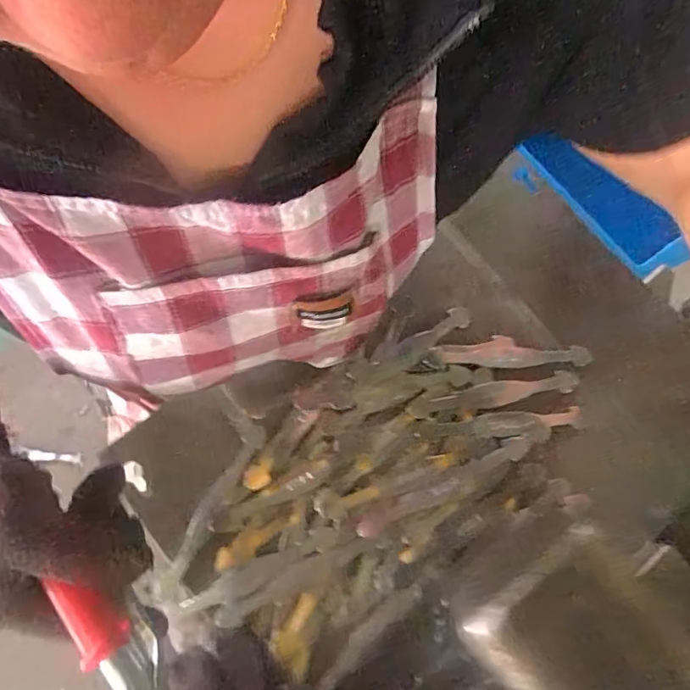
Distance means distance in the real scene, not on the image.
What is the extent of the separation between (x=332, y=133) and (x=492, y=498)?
0.30m

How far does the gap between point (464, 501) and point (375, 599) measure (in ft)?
0.33

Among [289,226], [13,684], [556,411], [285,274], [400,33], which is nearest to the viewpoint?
[400,33]

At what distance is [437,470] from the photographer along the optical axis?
40.1 centimetres

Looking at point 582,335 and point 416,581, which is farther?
point 582,335

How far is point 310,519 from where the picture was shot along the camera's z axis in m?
0.39

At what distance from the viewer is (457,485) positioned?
1.305ft

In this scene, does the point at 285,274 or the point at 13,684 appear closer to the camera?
the point at 285,274

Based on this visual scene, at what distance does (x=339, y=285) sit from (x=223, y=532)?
0.762 feet

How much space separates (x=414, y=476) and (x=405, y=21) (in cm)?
31.1

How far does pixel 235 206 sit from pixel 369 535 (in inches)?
10.78

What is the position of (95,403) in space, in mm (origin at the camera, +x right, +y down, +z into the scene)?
(-638, 148, 1279)

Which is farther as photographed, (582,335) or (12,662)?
(12,662)

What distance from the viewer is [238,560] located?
0.39m

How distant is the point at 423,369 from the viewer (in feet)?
1.39

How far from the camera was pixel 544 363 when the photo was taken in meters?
0.43

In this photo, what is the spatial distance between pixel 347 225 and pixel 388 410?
200mm

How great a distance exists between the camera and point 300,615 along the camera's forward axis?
37.4cm

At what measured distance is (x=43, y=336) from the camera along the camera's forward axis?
0.27m

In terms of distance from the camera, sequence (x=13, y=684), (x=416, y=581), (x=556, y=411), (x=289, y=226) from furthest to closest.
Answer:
(x=13, y=684)
(x=556, y=411)
(x=416, y=581)
(x=289, y=226)

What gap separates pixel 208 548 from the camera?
1.284 ft

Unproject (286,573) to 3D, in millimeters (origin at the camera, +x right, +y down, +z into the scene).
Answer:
(-45, 176, 384)

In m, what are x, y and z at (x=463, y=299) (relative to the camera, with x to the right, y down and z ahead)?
(0.105, -0.040, 0.443)
